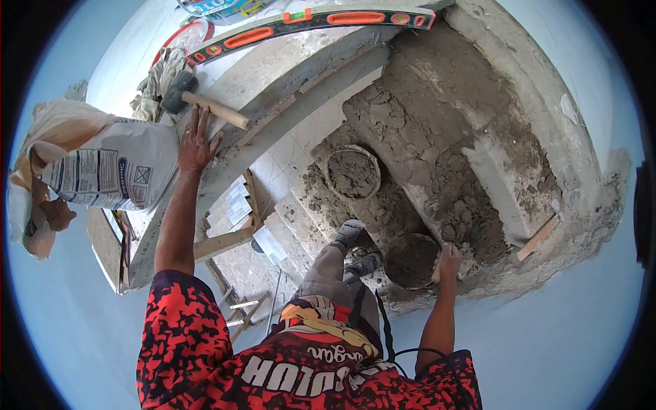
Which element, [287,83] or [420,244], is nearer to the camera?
[287,83]

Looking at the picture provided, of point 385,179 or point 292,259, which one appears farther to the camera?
point 292,259

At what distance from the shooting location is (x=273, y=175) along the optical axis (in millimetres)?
3551

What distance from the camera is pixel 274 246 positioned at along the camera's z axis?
2.124m

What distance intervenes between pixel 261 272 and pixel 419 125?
2.398 m

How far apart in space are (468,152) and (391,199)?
17.17 inches

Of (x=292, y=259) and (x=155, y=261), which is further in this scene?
(x=292, y=259)

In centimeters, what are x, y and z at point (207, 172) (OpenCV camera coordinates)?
(-36.7, -12.5, 55.4)

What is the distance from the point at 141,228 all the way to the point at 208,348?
0.536 metres

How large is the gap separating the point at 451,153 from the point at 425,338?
643 millimetres

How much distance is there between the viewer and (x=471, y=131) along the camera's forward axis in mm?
532

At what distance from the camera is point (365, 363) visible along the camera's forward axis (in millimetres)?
312

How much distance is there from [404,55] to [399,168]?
41.9cm

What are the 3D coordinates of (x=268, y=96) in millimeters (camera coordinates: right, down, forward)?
(-140, -273, 422)

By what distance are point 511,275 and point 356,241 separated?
3.028ft

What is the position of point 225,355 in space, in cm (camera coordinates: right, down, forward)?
(-12.4, 17.1, 18.9)

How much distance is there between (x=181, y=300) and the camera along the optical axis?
19.9 centimetres

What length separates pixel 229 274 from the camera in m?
2.620

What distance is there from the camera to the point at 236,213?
2.724 metres

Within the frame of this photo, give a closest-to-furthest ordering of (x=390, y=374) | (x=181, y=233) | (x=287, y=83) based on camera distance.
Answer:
(x=390, y=374) < (x=181, y=233) < (x=287, y=83)

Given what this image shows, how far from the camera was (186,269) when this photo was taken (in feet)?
0.884

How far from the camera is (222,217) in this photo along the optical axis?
9.732 ft

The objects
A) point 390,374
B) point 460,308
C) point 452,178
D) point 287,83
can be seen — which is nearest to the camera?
point 390,374
